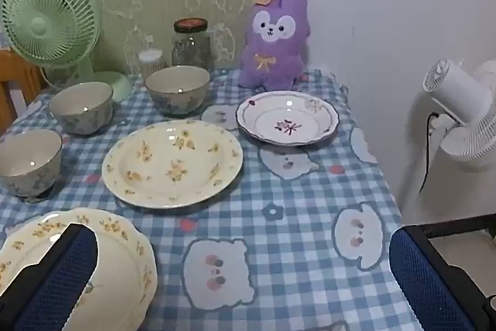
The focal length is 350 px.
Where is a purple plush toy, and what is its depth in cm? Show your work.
Position in the image: (278, 27)
Edges: (246, 35), (304, 43)
Size in the image = sqrt((304 - 246)**2 + (43 - 35)**2) = 59 px
Actual size ~ 12.2 cm
Depth = focal length * actual size / size in the image = 350 * 12.2 / 59 = 72.4 cm
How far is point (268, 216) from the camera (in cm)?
44.5
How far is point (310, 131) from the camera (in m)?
0.603
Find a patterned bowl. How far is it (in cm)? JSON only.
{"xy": [23, 162], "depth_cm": 47.7}
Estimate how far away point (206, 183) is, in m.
0.456
